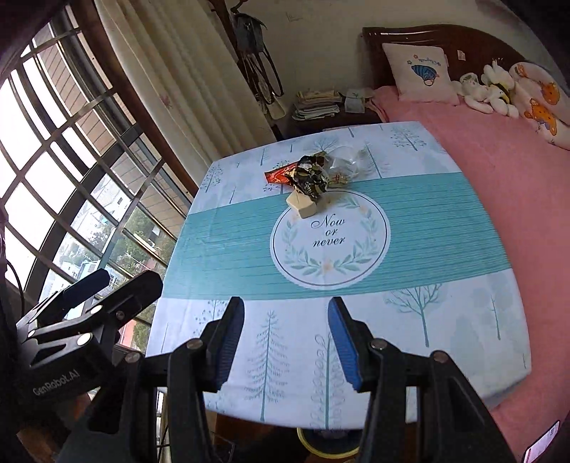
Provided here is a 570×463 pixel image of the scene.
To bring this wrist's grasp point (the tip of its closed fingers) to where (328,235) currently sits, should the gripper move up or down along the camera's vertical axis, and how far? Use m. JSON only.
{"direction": "up", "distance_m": 0.051}

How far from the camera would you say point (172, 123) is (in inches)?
21.87

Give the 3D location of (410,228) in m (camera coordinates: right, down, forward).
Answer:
(0.198, -0.026, 0.307)

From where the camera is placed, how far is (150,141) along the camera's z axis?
65.6 cm

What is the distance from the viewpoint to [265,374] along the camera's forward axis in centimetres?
25.7

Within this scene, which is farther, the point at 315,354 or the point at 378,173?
the point at 378,173

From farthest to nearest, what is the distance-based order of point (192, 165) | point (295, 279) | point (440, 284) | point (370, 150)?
point (192, 165)
point (370, 150)
point (295, 279)
point (440, 284)

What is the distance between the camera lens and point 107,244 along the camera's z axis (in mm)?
496

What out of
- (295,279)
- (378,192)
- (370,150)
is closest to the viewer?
(295,279)

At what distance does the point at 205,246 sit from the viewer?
433mm

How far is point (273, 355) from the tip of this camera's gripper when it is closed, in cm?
18.1

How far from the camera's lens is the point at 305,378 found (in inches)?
9.43

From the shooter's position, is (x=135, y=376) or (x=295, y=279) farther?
(x=295, y=279)

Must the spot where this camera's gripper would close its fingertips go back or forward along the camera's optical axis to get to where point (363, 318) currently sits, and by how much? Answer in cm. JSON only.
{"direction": "forward", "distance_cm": 13.1}

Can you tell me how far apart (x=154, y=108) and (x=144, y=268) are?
0.540 metres

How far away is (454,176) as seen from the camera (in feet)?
1.079

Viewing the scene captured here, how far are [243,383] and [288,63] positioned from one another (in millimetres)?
1489

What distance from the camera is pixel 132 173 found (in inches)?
23.68

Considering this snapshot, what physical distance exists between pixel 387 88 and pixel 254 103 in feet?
2.420

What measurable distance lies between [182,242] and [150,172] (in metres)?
0.430

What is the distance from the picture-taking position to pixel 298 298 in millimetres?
307

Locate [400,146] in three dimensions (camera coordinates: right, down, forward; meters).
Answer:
(0.270, -0.231, 0.423)

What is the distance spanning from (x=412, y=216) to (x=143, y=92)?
0.794 metres

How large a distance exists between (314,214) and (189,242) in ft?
0.926

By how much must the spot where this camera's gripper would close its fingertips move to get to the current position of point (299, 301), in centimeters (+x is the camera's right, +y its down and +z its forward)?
(1.8, 4.4, 17.5)

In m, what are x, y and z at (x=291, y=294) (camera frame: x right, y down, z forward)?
(0.008, 0.072, 0.314)

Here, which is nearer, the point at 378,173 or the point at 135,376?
the point at 135,376
